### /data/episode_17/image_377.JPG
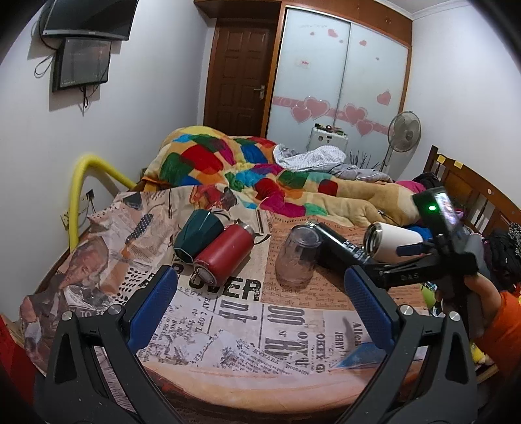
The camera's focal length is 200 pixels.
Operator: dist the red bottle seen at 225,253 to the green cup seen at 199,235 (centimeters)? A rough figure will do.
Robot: about 6 centimeters
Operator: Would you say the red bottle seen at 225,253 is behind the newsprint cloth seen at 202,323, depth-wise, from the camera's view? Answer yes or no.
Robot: yes
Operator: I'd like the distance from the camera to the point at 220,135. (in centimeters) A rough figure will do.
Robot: about 99 centimeters
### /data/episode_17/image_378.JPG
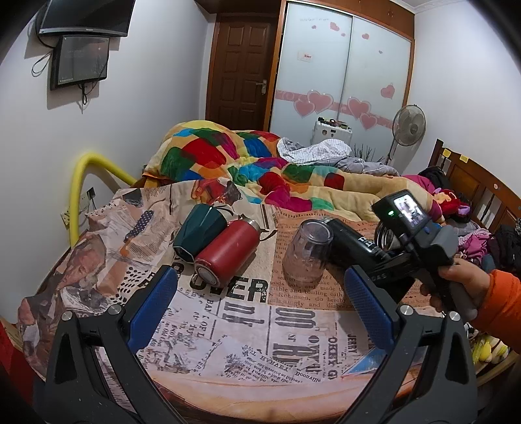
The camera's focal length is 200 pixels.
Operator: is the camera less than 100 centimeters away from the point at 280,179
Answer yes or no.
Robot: yes
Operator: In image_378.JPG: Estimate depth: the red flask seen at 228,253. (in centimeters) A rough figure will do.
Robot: about 28 centimeters
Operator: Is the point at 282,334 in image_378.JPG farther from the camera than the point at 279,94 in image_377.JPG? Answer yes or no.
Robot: no
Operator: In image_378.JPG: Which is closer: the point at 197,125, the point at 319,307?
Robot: the point at 319,307
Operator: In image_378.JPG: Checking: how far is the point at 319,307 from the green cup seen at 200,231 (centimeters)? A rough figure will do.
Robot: about 22 centimeters
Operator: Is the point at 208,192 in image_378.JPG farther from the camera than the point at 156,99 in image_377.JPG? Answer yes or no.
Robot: no
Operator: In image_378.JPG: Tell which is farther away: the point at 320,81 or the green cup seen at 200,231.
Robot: the point at 320,81
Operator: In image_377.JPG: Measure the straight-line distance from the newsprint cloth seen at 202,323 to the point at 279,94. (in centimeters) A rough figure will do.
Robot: about 216 centimeters
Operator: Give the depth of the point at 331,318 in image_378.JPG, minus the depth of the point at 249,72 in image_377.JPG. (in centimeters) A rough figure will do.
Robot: -199 centimeters
